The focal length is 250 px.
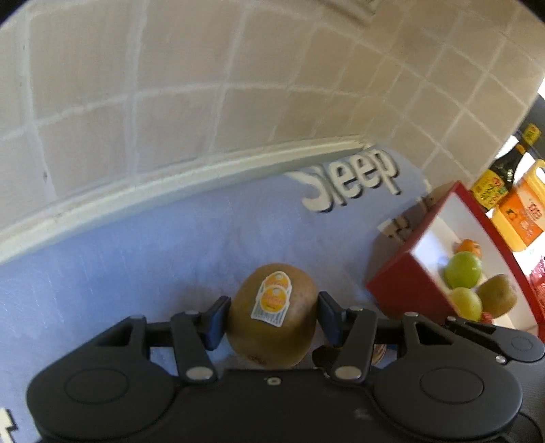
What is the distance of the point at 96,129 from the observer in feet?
0.454

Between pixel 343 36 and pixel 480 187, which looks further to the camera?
pixel 480 187

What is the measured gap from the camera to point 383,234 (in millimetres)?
286

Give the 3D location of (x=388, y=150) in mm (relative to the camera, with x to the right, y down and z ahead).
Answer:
(176, -136, 357)

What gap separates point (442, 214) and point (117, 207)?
1.384ft

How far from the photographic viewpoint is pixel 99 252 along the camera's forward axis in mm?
162

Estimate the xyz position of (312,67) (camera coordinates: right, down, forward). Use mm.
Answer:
(36, -175, 219)

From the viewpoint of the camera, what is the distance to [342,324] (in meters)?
0.100

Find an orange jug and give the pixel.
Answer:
(525, 211)

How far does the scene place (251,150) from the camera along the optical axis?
0.269 m

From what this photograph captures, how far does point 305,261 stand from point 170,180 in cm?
14.6

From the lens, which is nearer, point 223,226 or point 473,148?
point 223,226

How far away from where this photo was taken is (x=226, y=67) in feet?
0.553

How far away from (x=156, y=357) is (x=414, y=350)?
0.472 ft

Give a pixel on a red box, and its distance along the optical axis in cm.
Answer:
(405, 283), 19.6 cm

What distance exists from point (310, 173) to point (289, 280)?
0.193m

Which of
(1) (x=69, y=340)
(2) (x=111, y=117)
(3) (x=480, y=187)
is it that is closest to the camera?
(1) (x=69, y=340)

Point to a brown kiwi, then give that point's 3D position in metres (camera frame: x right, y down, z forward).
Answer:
(272,318), at (-0.002, 0.039, 0.119)

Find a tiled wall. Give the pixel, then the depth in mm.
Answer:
(204,85), 172 mm

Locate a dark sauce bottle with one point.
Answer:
[497,177]

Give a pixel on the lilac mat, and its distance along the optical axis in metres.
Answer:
(136, 258), 0.173 metres

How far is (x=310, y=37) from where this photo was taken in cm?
18.4

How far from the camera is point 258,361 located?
123 millimetres
